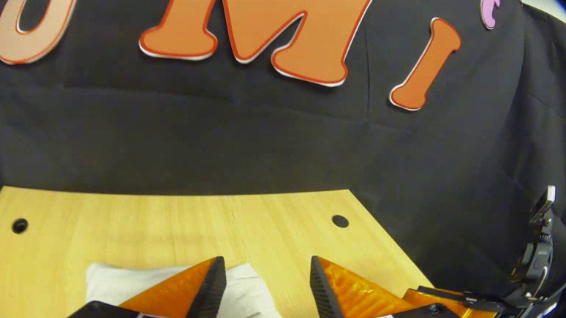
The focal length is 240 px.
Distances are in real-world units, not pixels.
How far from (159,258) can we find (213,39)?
46.1 cm

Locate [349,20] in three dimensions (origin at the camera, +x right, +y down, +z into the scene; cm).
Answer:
(12.0, -27.4, 32.9)

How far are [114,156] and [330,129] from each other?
1.589ft

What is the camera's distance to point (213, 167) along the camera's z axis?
513mm

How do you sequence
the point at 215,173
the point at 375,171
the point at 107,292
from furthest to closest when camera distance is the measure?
1. the point at 375,171
2. the point at 215,173
3. the point at 107,292

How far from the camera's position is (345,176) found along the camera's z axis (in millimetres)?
715

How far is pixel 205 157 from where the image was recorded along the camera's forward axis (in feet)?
1.59

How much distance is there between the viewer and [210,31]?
292 millimetres

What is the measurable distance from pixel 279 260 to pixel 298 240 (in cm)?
8.7

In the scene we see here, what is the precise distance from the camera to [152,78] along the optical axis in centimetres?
32.0

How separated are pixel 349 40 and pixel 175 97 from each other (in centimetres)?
32.9

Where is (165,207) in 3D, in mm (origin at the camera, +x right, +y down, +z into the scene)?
(-288, 135, 514)

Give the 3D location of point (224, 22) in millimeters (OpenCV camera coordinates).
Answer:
(-83, -234, 288)

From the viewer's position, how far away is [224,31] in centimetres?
29.9

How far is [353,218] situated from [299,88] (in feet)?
1.57

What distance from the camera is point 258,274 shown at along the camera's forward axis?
0.41 metres

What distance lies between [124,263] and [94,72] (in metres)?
0.40

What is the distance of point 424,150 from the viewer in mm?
677

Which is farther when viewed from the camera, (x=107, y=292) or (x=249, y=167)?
(x=249, y=167)

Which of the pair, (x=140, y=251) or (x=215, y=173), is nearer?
(x=140, y=251)

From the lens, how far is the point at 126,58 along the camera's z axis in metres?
0.28

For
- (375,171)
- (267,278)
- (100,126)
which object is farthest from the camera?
(375,171)

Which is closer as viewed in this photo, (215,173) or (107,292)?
(107,292)
